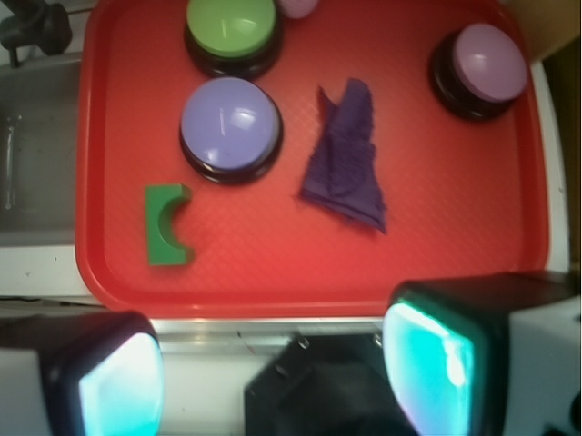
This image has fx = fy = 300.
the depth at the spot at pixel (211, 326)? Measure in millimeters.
241 mm.
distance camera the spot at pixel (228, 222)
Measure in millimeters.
250 mm.
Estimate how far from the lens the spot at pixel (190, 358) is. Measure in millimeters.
244 mm.
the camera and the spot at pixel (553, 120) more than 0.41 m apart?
No.
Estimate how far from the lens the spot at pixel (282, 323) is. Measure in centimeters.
24.2 cm.
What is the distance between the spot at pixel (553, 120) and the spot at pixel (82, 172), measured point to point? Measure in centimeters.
44.7 cm.
